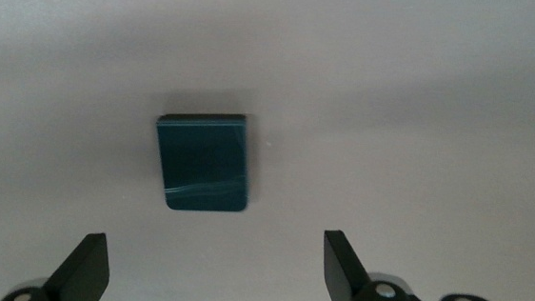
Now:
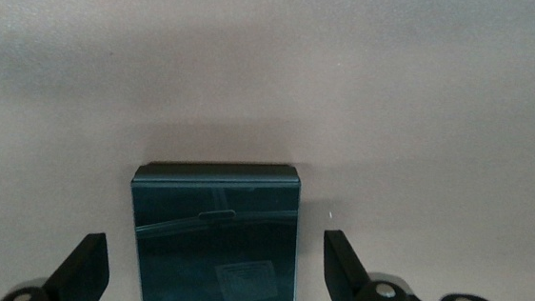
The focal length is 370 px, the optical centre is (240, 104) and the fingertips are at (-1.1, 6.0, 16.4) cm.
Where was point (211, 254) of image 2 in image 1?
[208, 165]
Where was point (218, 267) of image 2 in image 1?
[210, 172]
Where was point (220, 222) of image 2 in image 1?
[213, 147]
